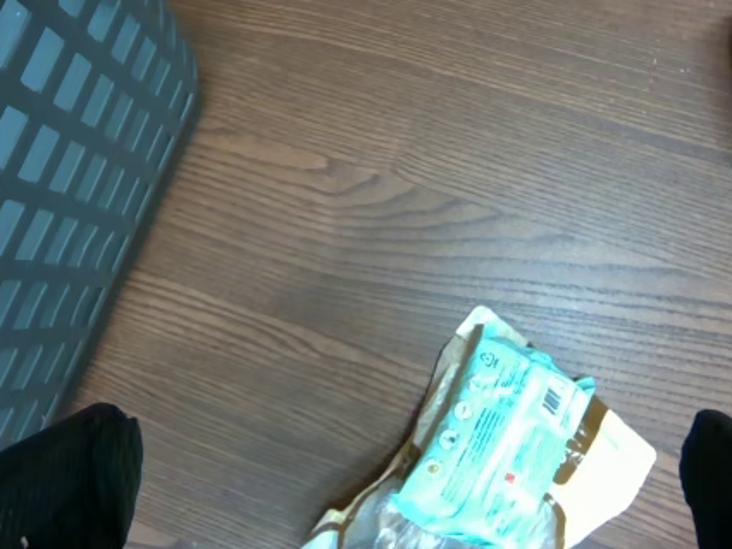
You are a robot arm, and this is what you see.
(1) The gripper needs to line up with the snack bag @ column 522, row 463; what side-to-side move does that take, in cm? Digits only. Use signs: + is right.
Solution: 7.3
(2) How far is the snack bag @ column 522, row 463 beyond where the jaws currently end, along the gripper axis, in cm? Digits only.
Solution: 17.0
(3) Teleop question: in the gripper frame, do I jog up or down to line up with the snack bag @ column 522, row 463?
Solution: down
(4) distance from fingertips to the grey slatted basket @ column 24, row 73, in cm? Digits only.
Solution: 22.6
